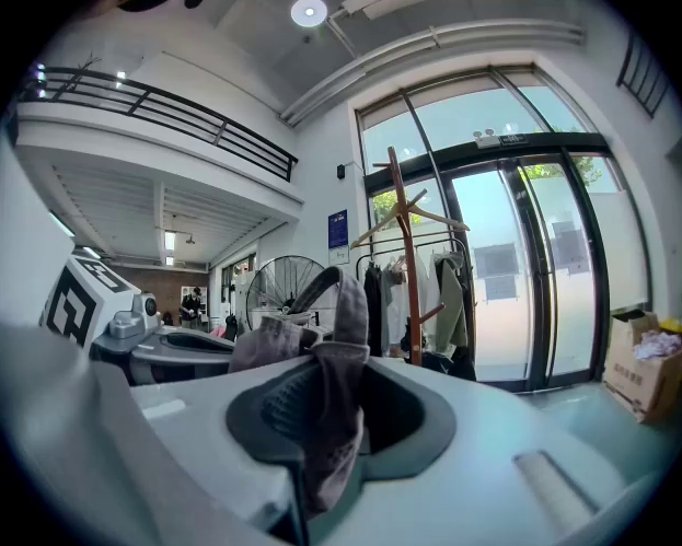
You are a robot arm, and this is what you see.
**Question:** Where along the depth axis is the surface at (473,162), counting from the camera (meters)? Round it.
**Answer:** 1.28 meters.

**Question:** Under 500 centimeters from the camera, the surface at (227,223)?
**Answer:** Yes.

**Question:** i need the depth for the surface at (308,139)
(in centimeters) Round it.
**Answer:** 251 centimeters.

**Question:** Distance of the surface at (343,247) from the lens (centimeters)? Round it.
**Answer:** 182 centimeters.

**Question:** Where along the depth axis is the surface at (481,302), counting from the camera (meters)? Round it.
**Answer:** 1.25 meters.

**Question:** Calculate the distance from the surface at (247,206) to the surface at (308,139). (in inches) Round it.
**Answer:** 70 inches.

